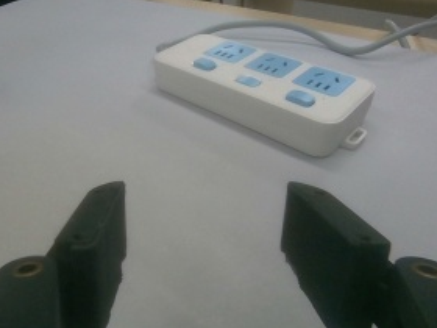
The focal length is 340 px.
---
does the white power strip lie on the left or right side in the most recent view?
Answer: Right
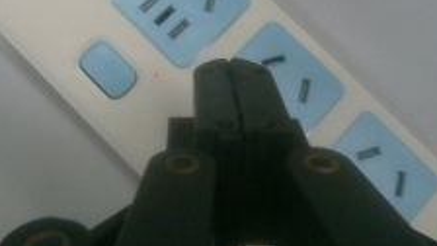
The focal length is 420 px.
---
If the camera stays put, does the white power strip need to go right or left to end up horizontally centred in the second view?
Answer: Right
